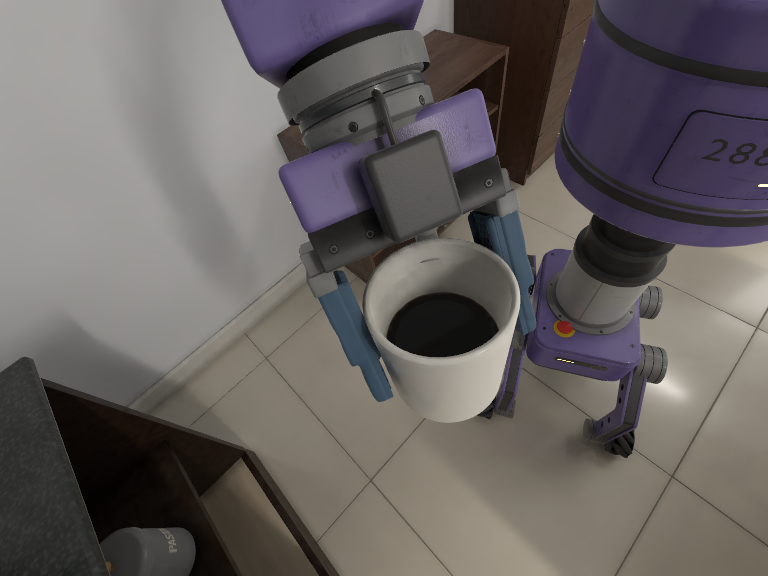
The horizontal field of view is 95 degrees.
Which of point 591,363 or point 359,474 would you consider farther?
point 359,474

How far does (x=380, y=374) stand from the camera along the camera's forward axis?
0.20 metres

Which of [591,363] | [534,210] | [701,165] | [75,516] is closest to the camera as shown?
[701,165]

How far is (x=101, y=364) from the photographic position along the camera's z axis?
110.3cm

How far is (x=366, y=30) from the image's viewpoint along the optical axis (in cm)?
13.4

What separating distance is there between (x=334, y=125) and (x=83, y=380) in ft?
4.45

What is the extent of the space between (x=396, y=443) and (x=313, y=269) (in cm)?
110.0

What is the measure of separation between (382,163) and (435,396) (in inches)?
4.91

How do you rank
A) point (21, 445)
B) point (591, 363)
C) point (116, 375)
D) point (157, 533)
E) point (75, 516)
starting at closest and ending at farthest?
1. point (75, 516)
2. point (21, 445)
3. point (157, 533)
4. point (591, 363)
5. point (116, 375)

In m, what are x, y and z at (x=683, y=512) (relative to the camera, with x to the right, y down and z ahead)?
(0.794, 0.595, 0.938)

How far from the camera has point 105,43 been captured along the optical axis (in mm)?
728

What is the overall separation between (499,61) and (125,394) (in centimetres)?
172.2

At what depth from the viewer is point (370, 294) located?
19.0 cm

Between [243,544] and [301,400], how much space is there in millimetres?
432

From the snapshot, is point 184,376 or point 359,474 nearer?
point 359,474

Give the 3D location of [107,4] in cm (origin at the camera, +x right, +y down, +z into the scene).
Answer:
(-54.7, -56.1, 70.0)

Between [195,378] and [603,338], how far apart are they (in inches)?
54.71

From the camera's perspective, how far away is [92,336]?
1.04 metres

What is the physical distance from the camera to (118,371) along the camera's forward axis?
1.16m

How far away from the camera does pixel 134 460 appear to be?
796 mm

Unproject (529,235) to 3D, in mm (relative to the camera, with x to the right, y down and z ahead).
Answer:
(618, -223, 1504)

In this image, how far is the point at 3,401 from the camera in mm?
503

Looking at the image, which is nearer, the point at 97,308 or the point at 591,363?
the point at 591,363
